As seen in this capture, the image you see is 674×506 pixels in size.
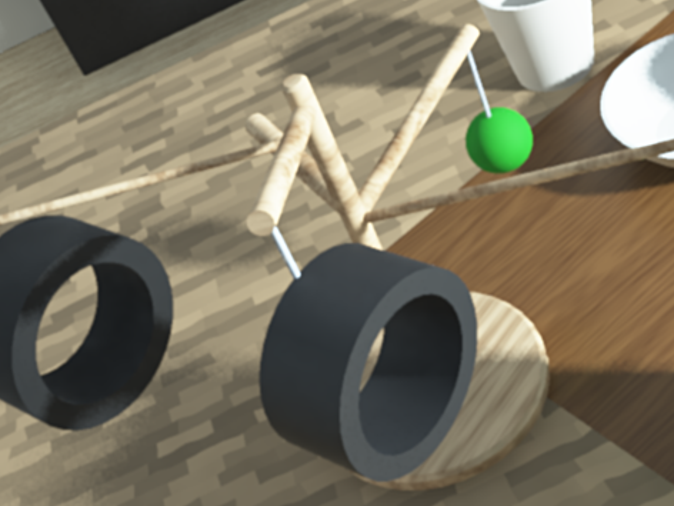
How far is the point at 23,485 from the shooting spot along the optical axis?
33.85 inches

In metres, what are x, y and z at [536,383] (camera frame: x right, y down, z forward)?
(0.119, 0.078, 0.756)

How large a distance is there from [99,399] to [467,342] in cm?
20.0

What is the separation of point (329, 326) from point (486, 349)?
0.27 m

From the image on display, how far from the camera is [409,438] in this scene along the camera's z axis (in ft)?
1.94

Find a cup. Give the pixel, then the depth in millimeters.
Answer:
[544,29], 914 millimeters

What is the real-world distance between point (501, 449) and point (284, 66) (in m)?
0.49

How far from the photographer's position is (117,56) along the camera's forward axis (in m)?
2.70

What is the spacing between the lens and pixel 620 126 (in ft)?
2.86

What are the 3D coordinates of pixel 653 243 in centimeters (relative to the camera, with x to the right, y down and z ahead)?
(20.7, -0.6, 82.1)

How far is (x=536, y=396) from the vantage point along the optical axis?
2.461 ft

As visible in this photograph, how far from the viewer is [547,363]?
772 mm

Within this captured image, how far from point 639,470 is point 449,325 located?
184 millimetres

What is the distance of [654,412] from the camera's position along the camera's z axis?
2.396 ft

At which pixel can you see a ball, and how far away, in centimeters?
(499,140), 75.9 centimeters

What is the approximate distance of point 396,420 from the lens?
60.3cm
